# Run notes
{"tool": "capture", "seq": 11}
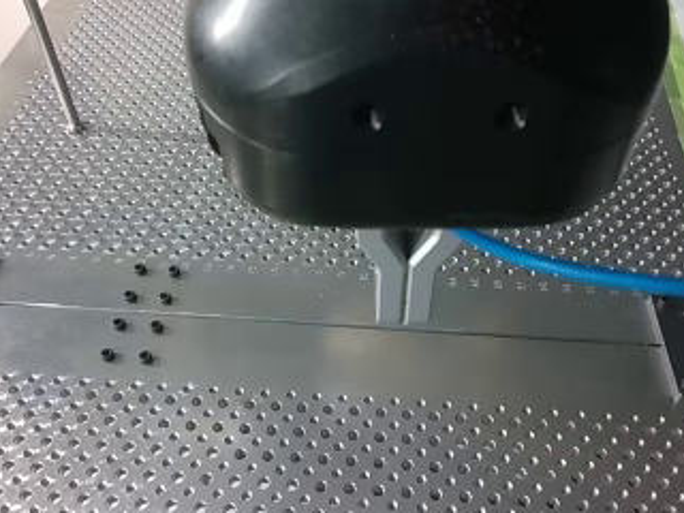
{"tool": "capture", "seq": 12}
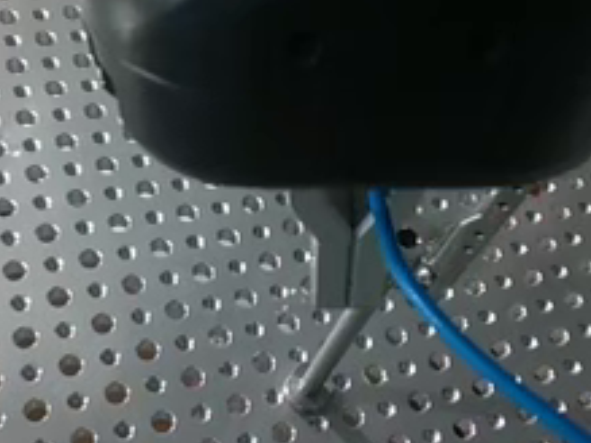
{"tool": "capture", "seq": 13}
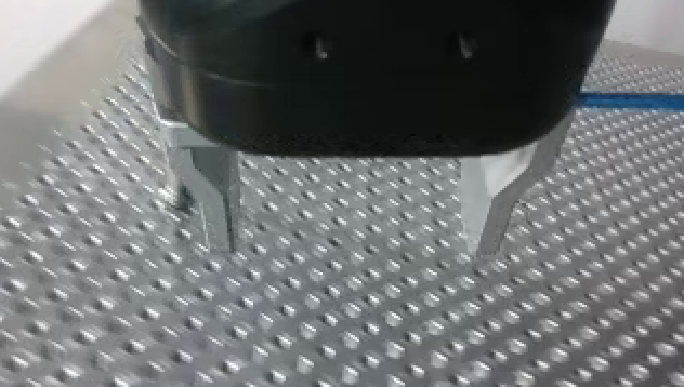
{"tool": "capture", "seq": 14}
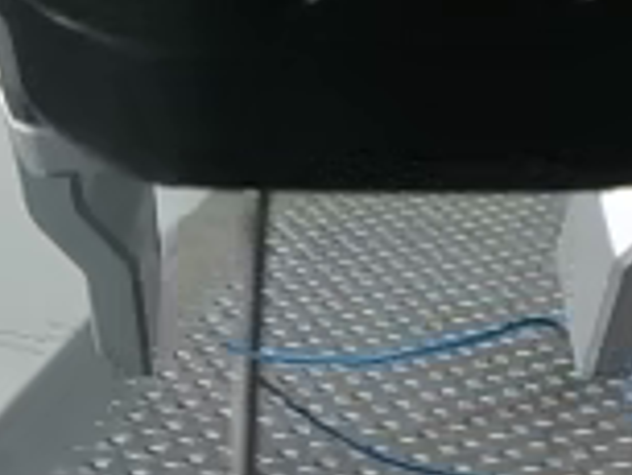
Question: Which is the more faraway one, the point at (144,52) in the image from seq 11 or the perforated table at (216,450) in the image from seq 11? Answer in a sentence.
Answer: The point at (144,52) in the image from seq 11 is the farther one.

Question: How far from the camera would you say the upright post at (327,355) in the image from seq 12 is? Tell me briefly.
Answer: Roughly 0.275 m.

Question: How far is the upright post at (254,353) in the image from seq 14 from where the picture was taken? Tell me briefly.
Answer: About 0.532 m from the camera.

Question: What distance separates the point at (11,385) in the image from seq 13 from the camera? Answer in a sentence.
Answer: That's 0.242 m.

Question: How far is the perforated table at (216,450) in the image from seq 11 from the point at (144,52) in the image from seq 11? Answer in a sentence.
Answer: I get 0.546 m.

